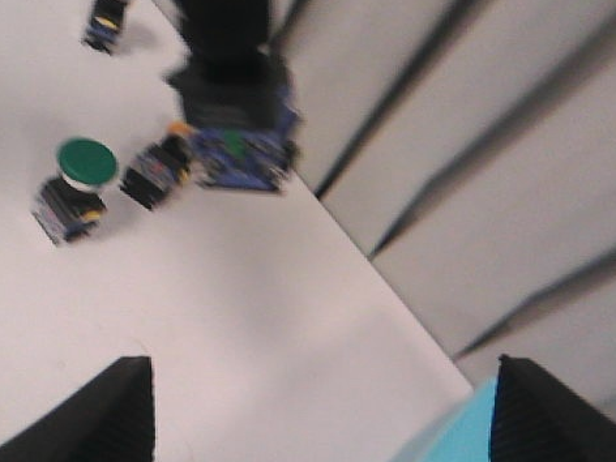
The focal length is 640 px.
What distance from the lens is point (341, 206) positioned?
2.090 feet

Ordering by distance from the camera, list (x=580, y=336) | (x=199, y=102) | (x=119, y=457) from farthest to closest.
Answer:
(x=580, y=336) → (x=199, y=102) → (x=119, y=457)

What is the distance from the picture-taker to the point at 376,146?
575mm

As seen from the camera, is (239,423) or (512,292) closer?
(239,423)

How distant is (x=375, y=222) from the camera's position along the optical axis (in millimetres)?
617

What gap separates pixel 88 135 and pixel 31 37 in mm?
109

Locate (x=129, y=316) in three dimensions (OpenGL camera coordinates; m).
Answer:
(-0.130, -0.062, -0.471)

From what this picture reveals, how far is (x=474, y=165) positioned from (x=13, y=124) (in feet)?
1.218

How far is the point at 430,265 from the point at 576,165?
17.3 centimetres

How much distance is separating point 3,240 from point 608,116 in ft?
1.389

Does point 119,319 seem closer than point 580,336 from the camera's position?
Yes

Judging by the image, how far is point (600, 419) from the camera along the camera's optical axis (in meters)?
0.090

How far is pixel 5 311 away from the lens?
426mm

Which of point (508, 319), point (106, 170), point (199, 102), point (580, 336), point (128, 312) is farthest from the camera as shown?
point (508, 319)

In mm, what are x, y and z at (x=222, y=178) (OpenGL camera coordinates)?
(-31, 19, -232)

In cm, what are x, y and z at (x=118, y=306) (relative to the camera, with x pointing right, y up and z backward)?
(-13.8, -5.5, -47.0)

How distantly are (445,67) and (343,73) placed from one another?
10.2 centimetres

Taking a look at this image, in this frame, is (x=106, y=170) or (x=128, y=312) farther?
(x=128, y=312)

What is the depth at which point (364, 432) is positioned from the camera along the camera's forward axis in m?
0.521

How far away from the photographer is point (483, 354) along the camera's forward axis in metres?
0.596

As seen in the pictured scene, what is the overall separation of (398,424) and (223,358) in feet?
0.544

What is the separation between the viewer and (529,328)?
552mm

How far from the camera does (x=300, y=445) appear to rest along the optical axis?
0.485 metres
